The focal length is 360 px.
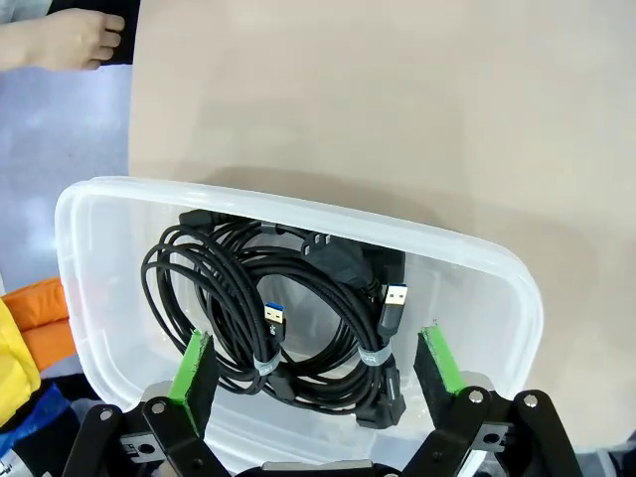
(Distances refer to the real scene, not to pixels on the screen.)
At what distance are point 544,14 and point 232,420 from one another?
1.360ft

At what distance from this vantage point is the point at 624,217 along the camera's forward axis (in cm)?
21.1

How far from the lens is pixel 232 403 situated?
0.989 feet

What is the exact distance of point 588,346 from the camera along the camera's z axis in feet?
0.809

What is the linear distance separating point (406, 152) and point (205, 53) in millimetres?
194

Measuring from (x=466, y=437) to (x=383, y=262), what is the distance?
0.500 feet

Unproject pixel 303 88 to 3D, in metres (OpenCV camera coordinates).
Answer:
(-0.011, -0.120, 0.263)

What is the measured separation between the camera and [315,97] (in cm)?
26.2

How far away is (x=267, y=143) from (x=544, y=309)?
0.266 meters

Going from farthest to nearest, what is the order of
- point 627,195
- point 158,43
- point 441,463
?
point 158,43 → point 627,195 → point 441,463

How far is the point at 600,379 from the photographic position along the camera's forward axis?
9.82 inches

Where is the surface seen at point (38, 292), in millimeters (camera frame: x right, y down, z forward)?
(-983, 171, 994)

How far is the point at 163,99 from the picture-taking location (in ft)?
0.992

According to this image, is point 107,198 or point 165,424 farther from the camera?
point 107,198

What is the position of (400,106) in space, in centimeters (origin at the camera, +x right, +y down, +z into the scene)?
(6.1, -10.0, 24.6)

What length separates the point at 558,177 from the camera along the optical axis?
8.79 inches

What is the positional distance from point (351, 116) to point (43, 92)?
209.4cm

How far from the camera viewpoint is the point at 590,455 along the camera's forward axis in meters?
0.270

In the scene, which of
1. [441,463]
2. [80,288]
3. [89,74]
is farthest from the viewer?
[89,74]

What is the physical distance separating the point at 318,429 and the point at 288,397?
41 mm

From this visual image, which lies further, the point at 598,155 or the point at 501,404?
the point at 598,155

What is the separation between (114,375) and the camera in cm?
29.4

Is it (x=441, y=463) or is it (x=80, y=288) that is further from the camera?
(x=80, y=288)
